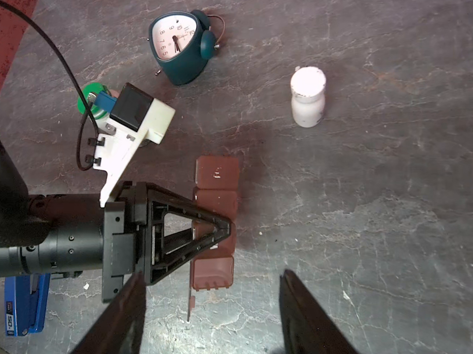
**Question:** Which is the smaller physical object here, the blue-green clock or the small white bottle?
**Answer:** The small white bottle

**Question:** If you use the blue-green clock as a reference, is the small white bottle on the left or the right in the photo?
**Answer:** Right

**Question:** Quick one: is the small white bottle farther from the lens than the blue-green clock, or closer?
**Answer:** Closer

